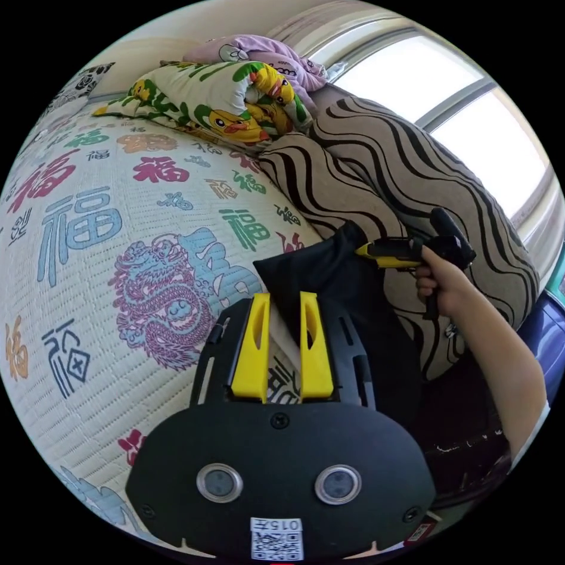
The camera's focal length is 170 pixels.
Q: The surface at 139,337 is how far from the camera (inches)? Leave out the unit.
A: 5
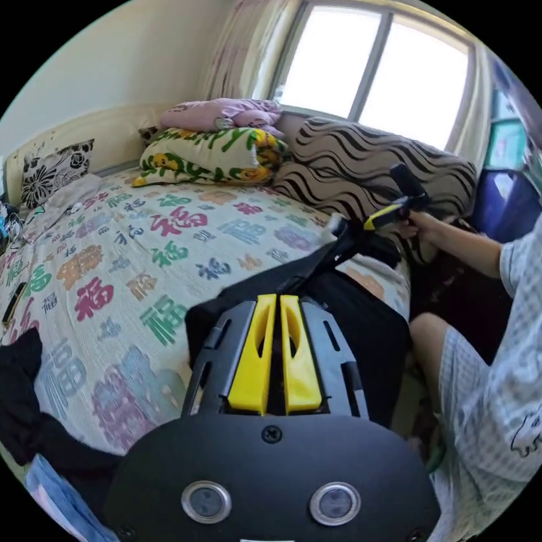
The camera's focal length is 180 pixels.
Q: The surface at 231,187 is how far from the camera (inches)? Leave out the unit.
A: 41
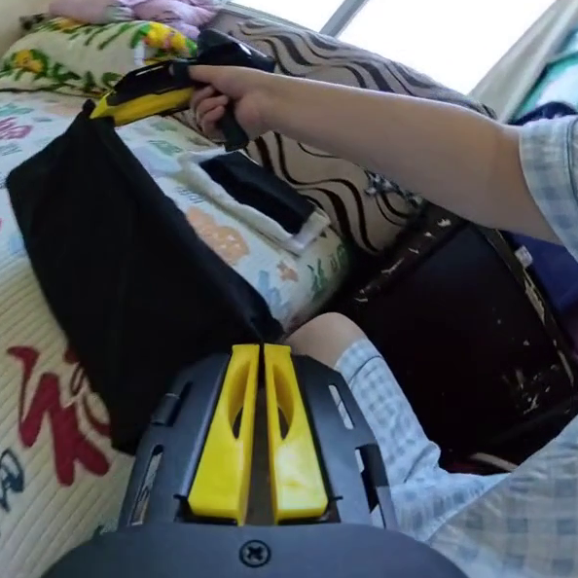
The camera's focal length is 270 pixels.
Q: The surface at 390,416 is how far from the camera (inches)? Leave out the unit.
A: 13
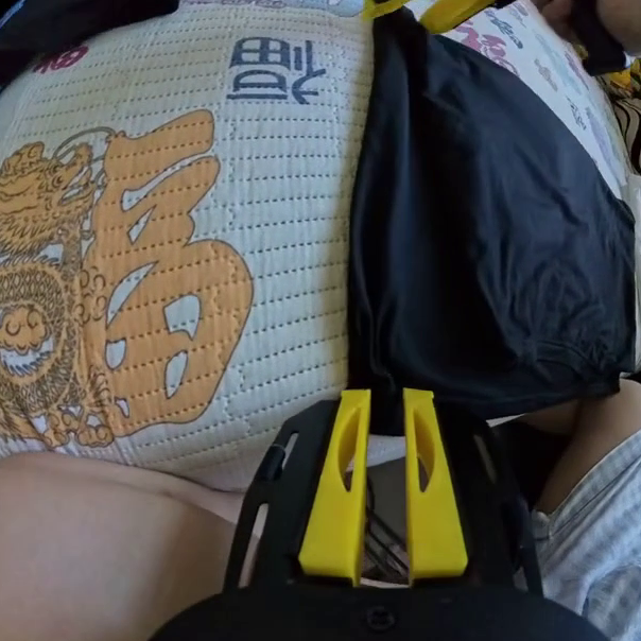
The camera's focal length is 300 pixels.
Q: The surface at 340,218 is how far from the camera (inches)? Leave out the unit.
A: 7
